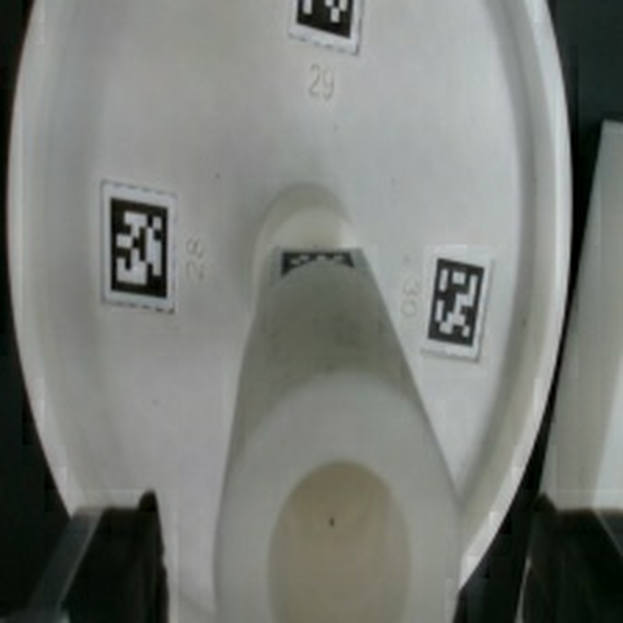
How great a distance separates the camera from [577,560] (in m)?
0.071

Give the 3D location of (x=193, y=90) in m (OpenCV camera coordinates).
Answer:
(-0.043, -0.043, 0.156)

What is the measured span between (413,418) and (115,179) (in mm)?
128

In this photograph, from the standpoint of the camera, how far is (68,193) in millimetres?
157

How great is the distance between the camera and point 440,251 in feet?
0.579

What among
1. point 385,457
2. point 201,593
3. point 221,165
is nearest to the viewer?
point 385,457

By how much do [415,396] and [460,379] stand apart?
4.67 inches

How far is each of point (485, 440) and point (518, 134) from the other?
0.243 feet

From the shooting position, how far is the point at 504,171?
173mm

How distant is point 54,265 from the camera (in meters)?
0.159

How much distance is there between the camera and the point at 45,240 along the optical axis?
158mm

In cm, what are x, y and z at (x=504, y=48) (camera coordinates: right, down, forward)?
(7.1, -5.4, 16.5)

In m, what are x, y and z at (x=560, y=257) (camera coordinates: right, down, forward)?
(0.099, -0.011, 0.178)

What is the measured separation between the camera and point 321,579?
0.279ft

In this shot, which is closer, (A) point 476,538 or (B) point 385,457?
(B) point 385,457

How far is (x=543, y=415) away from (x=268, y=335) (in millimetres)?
158

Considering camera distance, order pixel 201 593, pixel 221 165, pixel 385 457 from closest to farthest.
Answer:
pixel 385 457, pixel 221 165, pixel 201 593

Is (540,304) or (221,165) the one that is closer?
(221,165)

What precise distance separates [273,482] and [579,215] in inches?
6.68

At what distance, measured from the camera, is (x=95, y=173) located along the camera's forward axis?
157 mm

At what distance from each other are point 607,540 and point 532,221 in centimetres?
12.0

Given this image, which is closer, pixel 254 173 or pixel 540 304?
pixel 254 173

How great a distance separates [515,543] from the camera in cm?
21.1
